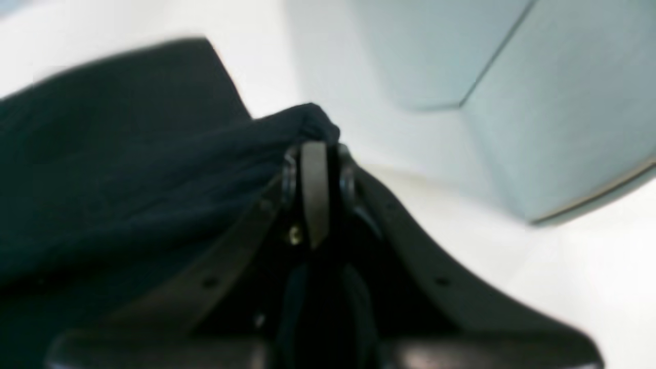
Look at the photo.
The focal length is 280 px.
When the pale panel at 487,103 and point 430,40 are compared by distance to the camera, the closer is the pale panel at 487,103.
The camera is separated from point 513,83 by 7.0 inches.
The depth of point 576,190 exceeds that of point 641,56 by 1.4 inches.
